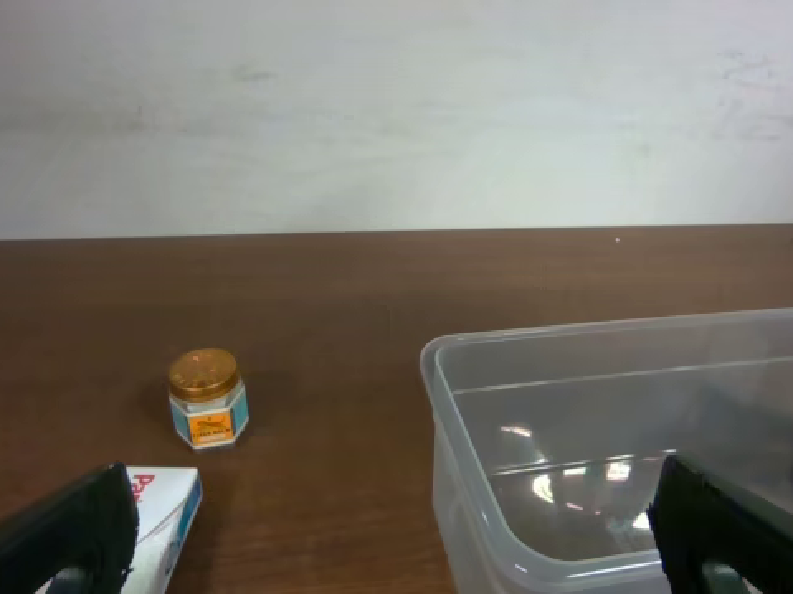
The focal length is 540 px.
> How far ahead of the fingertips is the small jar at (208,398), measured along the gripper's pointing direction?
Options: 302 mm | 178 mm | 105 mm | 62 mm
178 mm
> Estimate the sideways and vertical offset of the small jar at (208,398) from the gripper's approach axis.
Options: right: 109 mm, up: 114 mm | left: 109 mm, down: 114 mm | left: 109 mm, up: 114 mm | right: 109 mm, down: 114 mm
left: 109 mm, down: 114 mm
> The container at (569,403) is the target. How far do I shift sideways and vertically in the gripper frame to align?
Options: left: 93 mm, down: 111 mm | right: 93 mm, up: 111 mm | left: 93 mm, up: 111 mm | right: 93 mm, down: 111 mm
right: 93 mm, down: 111 mm
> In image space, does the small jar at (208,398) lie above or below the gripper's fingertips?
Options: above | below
above
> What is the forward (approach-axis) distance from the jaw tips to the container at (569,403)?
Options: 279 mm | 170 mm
170 mm
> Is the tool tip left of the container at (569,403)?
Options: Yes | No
Yes
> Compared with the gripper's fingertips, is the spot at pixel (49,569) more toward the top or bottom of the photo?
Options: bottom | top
bottom
